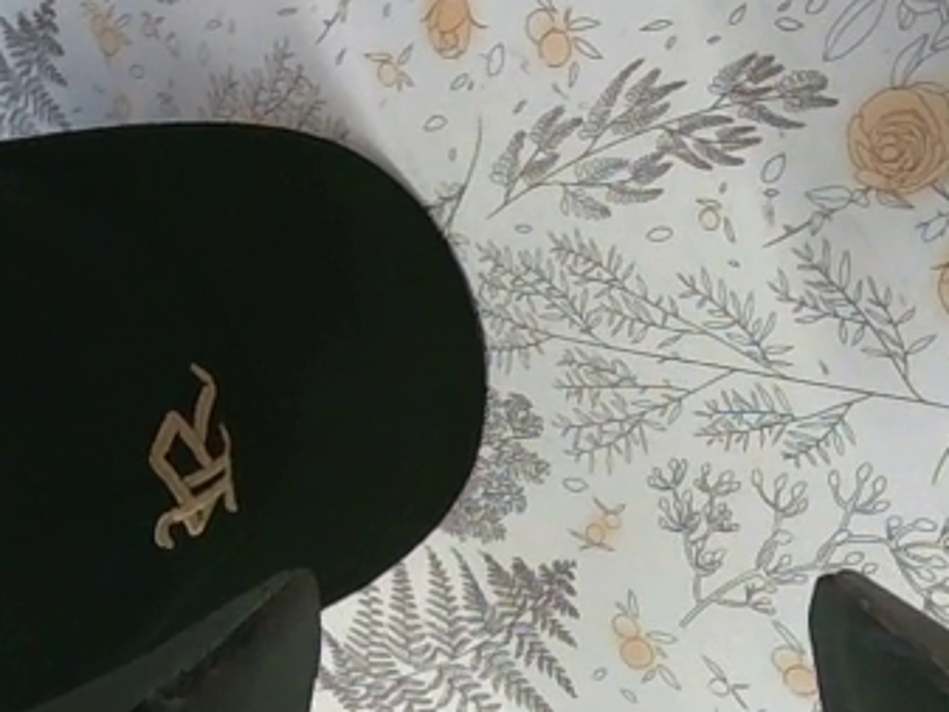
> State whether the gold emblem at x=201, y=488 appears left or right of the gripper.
left
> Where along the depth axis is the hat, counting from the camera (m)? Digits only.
0.248
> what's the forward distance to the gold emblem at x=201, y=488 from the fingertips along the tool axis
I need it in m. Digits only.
0.095
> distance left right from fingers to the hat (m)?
0.125 to the left
